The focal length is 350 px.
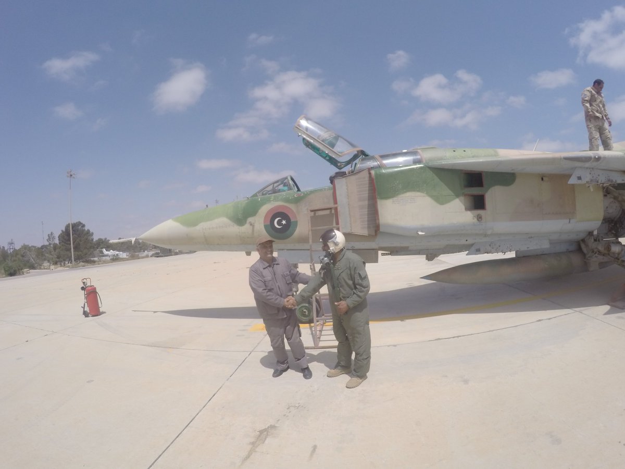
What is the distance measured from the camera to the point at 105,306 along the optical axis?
29.4 feet

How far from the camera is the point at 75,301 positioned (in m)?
10.1

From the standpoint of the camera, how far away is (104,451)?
2.81 metres

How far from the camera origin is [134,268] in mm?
22031

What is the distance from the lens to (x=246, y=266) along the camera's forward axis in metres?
18.0

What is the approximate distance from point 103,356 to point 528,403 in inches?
204

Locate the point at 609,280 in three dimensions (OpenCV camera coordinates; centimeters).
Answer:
(616, 95, 732)

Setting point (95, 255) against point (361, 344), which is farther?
point (95, 255)

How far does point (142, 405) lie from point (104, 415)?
0.33 metres

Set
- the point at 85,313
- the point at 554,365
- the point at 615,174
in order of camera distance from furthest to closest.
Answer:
the point at 85,313 > the point at 615,174 > the point at 554,365

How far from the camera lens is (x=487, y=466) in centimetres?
232

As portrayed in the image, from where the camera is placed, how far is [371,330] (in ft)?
18.0

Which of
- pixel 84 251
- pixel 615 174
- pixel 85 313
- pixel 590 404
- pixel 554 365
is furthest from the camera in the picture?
pixel 84 251

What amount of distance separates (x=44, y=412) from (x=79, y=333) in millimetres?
3211

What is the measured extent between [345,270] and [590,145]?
5954mm

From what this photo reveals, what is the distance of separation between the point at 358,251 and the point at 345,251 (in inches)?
114

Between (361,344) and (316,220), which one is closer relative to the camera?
(361,344)

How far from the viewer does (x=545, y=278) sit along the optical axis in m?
6.69

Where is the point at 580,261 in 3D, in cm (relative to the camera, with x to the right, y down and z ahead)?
(522, 53, 687)

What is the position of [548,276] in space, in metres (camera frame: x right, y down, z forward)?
(4.43, 0.80, 6.64)

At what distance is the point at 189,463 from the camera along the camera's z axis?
259cm

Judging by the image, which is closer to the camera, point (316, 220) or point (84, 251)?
point (316, 220)

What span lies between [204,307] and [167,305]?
3.70 feet
